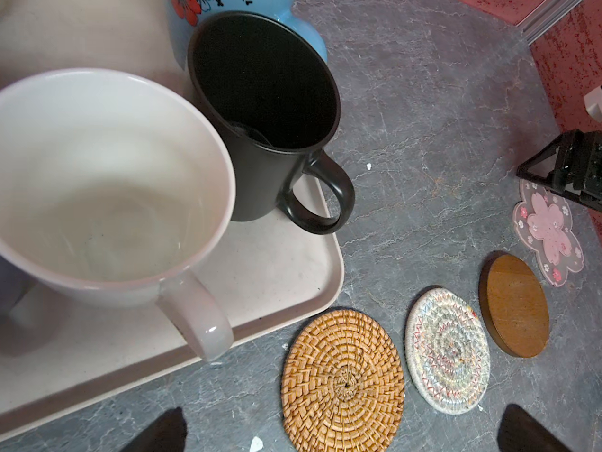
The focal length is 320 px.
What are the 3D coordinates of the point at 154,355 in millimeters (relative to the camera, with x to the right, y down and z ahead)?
(-86, 73, 202)

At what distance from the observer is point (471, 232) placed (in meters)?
0.353

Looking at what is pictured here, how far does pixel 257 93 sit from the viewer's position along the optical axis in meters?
0.236

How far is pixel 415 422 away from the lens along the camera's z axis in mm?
254

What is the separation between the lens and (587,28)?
535 millimetres

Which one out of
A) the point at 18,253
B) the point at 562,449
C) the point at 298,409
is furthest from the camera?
the point at 298,409

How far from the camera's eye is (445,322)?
290 mm

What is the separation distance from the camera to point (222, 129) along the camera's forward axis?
160 mm

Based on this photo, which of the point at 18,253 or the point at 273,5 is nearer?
the point at 18,253

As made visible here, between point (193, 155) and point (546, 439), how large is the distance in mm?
165

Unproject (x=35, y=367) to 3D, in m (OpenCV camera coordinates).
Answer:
(-0.136, 0.069, 0.183)

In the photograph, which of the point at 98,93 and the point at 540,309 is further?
the point at 540,309

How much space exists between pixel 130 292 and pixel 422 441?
0.255 metres

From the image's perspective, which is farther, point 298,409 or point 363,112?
point 363,112

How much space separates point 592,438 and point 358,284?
35.9cm

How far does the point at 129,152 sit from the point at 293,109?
0.105 meters

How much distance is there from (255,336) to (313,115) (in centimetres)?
14.1

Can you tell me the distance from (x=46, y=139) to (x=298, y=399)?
0.191 meters

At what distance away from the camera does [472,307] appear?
319 mm

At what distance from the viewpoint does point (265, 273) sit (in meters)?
0.243

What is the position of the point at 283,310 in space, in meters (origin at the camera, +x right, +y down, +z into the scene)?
(-0.011, 0.059, 0.239)

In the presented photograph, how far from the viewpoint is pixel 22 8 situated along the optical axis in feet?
0.783

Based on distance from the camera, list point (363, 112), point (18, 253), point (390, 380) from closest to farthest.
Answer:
point (18, 253) → point (390, 380) → point (363, 112)
